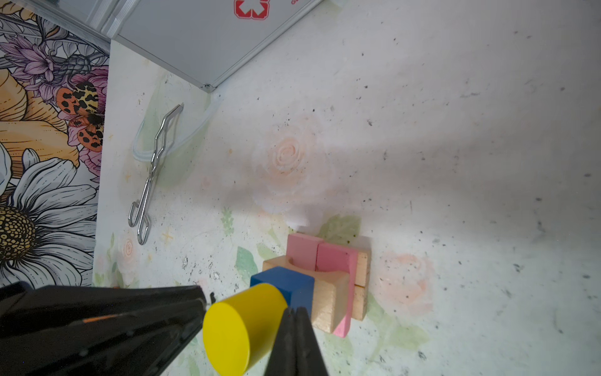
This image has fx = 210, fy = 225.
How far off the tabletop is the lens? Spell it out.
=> One hundred eighty-five millimetres.
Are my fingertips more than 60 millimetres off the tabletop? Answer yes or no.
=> Yes.
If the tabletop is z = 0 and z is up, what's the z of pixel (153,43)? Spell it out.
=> Eighty-three millimetres.
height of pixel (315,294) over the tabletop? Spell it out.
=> Sixty millimetres.
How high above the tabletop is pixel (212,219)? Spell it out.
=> Zero millimetres.
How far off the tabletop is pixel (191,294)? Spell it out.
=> One hundred seven millimetres.
